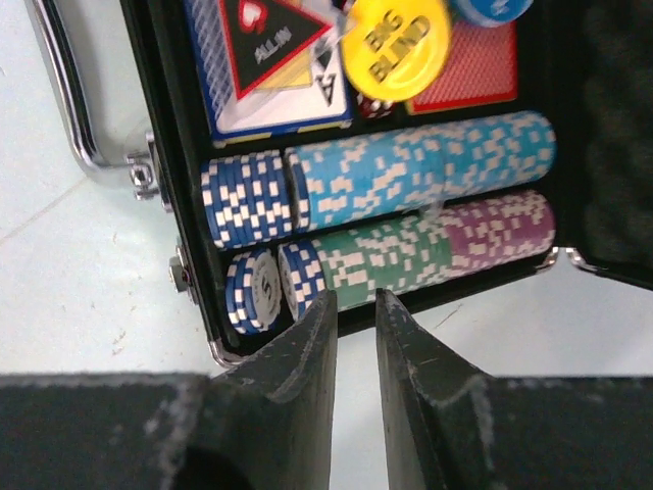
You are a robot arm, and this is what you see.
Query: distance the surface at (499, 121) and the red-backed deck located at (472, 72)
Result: roughly 2.9 cm
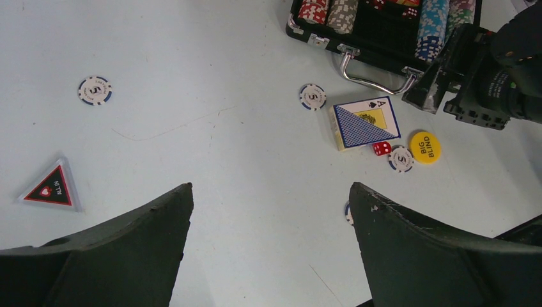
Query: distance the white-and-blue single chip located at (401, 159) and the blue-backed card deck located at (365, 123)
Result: roughly 8.1 cm
